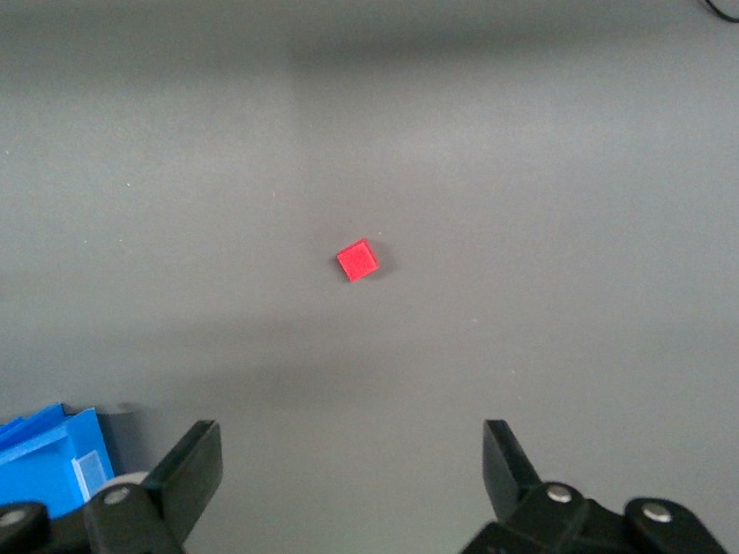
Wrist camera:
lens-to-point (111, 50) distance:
20.0 inches
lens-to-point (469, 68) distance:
19.9 inches
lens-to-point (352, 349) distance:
22.5 inches
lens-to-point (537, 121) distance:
20.3 inches
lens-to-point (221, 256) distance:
21.7 inches
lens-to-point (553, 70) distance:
19.9 inches
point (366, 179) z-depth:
20.9 inches
